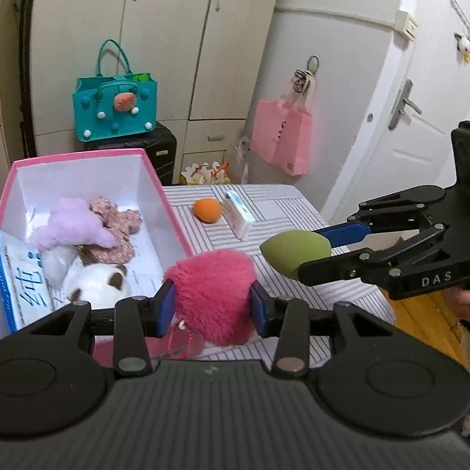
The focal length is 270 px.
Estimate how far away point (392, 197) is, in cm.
20.6
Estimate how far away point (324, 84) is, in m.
0.880
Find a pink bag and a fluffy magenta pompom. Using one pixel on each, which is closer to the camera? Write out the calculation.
Pink bag: at (281, 129), depth ≈ 105.8 cm
Fluffy magenta pompom: at (213, 283), depth ≈ 14.2 cm
Comparison: 14.2 < 105.8
Answer: fluffy magenta pompom
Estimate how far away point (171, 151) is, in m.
1.025
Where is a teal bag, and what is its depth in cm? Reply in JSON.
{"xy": [119, 105], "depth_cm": 79.2}
